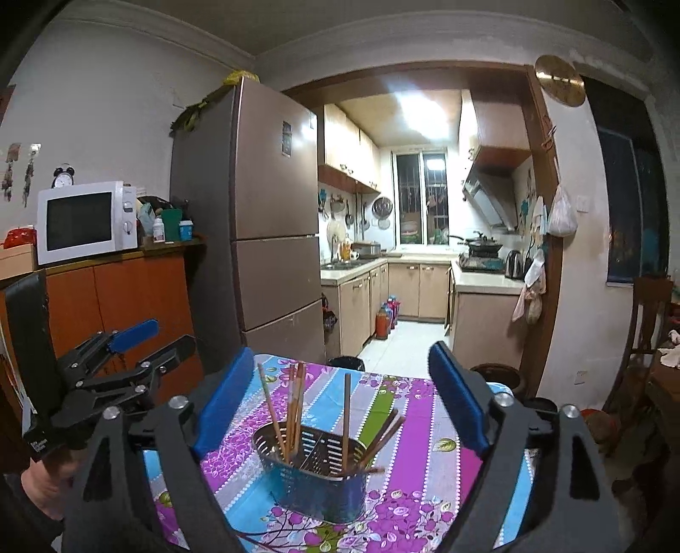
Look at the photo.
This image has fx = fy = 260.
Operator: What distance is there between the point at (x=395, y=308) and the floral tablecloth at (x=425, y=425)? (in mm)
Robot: 2524 mm
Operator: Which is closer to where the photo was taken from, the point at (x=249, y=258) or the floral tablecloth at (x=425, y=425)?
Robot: the floral tablecloth at (x=425, y=425)
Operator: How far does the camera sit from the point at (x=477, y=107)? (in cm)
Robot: 121.2 cm
